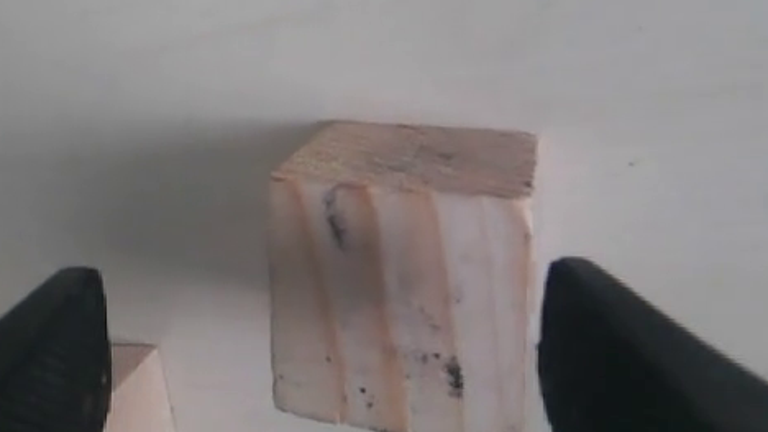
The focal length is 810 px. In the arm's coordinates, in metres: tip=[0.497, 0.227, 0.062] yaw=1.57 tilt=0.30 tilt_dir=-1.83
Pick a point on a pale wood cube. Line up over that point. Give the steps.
Pale wood cube: at (402, 224)
Spot straight below the gripper: (372, 233)
Offset right in the image ≈ 0.005 m
Offset up in the image ≈ 0.002 m
Image right, in the arm's axes = (cos(yaw), sin(yaw)) = (cos(1.57), sin(1.57)) = (0.001, 1.000)
Image up, in the arm's axes = (-sin(yaw), cos(yaw)) = (-1.000, 0.001)
Move = offset right * image right + offset up * image up = 0.005 * (0.001, 1.000) + 0.002 * (-1.000, 0.001) = (-0.002, 0.005) m
Target = tip + move = (0.497, 0.227) + (-0.002, 0.005) = (0.495, 0.232) m
Length of the move = sqrt((-0.002)^2 + 0.005^2) = 0.005 m
Lined up already (within 0.02 m)? 0.005 < 0.02, so yes
